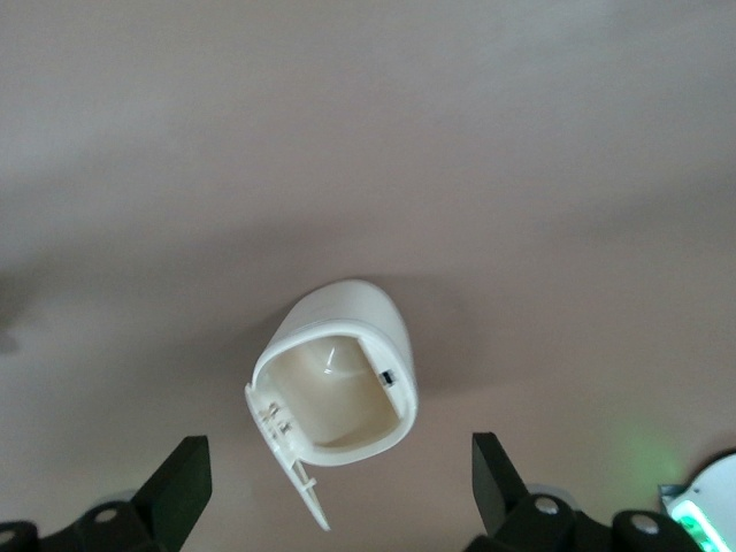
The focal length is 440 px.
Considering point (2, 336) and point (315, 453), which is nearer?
point (315, 453)

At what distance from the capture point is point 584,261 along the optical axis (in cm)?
45.8

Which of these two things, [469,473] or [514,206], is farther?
[469,473]

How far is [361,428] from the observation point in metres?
0.405

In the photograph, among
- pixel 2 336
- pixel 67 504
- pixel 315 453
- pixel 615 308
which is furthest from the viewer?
pixel 67 504

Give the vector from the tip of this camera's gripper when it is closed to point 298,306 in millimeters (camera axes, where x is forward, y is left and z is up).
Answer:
(289, 65, 24)

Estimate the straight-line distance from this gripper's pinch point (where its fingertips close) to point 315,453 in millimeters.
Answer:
249

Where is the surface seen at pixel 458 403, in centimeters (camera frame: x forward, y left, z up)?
(52.4, -10.1, -14.9)

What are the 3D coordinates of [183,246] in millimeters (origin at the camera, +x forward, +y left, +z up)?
(472, 203, 32)

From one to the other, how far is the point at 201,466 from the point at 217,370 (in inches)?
16.27

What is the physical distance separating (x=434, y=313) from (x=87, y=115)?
403 mm

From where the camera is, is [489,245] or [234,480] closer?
[489,245]

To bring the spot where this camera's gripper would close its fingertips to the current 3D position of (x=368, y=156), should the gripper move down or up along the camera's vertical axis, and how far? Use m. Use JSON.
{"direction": "up", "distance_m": 0.170}

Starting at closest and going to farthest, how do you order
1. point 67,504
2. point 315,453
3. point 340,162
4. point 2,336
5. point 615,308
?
point 315,453 → point 340,162 → point 615,308 → point 2,336 → point 67,504

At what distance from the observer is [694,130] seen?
0.410 m

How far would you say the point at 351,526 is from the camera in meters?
0.598

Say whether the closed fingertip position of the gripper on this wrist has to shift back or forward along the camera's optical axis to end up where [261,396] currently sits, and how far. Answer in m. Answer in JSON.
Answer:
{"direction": "forward", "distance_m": 0.214}

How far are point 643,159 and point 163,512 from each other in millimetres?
473

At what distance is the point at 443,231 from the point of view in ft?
1.490

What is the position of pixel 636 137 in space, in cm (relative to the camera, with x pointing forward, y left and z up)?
(41.5, -24.9, 13.2)

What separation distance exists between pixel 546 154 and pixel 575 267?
0.400ft

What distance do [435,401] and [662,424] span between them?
273mm

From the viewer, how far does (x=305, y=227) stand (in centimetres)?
45.9

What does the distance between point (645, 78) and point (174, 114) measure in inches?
17.37

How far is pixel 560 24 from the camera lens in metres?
0.386

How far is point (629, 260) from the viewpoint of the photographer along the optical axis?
17.94 inches

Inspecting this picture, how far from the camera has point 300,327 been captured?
365 mm
